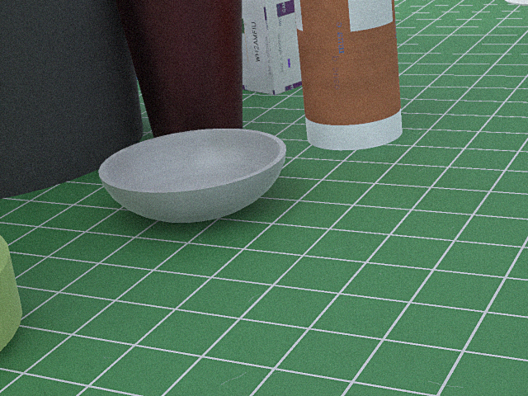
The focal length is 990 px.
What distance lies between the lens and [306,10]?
1.795ft

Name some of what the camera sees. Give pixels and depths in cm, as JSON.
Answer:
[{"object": "bowl", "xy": [194, 170], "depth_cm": 53.7}]

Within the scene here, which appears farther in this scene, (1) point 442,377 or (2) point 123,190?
(2) point 123,190

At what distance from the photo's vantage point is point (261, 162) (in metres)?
0.52

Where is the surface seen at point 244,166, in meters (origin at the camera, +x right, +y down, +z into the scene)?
(-0.010, -0.017, 0.529)

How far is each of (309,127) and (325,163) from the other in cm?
3.9

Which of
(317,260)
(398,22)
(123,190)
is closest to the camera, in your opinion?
(317,260)

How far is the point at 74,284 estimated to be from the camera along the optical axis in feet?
1.43

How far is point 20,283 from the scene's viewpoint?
1.457ft

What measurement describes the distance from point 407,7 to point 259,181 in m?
0.52

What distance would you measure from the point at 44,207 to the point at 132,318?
15.4 cm

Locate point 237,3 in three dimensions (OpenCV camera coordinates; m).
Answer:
(-0.015, -0.111, 0.567)

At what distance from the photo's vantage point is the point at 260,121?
638mm

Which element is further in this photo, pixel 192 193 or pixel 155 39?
pixel 155 39

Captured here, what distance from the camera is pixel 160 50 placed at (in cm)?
55.8

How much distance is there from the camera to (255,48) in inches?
27.23

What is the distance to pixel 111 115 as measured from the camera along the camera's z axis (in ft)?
1.93

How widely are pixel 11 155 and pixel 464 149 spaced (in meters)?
0.25
